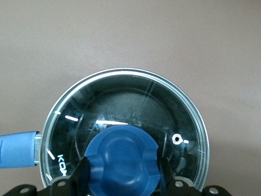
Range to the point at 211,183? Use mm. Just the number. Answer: 277
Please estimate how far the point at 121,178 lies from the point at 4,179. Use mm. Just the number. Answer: 235
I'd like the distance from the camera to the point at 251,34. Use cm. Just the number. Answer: 27.7
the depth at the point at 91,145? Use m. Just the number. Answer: 0.146
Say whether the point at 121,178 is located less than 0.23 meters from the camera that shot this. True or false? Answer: true
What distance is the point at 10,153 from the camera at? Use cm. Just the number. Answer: 19.1
